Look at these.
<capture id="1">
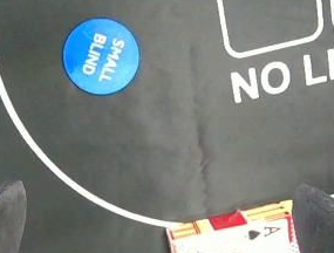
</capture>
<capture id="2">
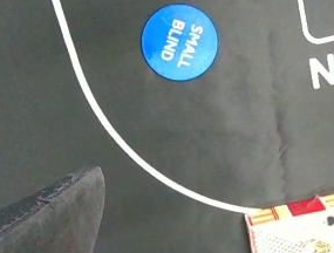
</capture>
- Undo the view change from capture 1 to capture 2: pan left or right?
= right
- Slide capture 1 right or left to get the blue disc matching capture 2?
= right
